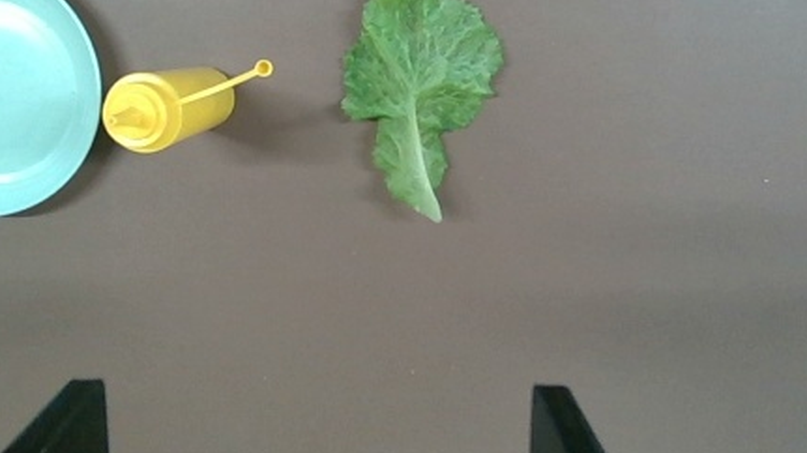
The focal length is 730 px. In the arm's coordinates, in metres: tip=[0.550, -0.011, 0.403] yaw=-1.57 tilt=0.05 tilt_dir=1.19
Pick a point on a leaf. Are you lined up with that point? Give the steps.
Leaf: pixel (420, 72)
Spot straight below the gripper: (377, 167)
Error right in the image ≈ 0.032 m
Error up in the image ≈ 0.071 m
Image right, in the arm's axes = (cos(yaw), sin(yaw)) = (cos(-1.57), sin(-1.57)) = (0.001, -1.000)
Image up, in the arm's axes = (-sin(yaw), cos(yaw)) = (1.000, 0.001)
Move = error right · image right + error up · image up = 0.032 · (0.001, -1.000) + 0.071 · (1.000, 0.001) = (0.071, -0.032) m
New position = tip + move = (0.550, -0.011) + (0.071, -0.032) = (0.621, -0.043) m
Length of the move = √(0.071² + (-0.032)²) = 0.078 m
Lined up (within 0.02 m)? 0.078 ≥ 0.02, so no
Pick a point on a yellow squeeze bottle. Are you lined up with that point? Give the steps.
Yellow squeeze bottle: pixel (167, 107)
Spot straight below the gripper: (377, 167)
Error right in the image ≈ -0.116 m
Error up in the image ≈ 0.053 m
Image right, in the arm's axes = (cos(yaw), sin(yaw)) = (cos(-1.57), sin(-1.57)) = (0.001, -1.000)
Image up, in the arm's axes = (-sin(yaw), cos(yaw)) = (1.000, 0.001)
Move = error right · image right + error up · image up = -0.116 · (0.001, -1.000) + 0.053 · (1.000, 0.001) = (0.053, 0.116) m
New position = tip + move = (0.550, -0.011) + (0.053, 0.116) = (0.603, 0.105) m
Length of the move = √(0.053² + 0.116²) = 0.128 m
Lined up (within 0.02 m)? 0.128 ≥ 0.02, so no
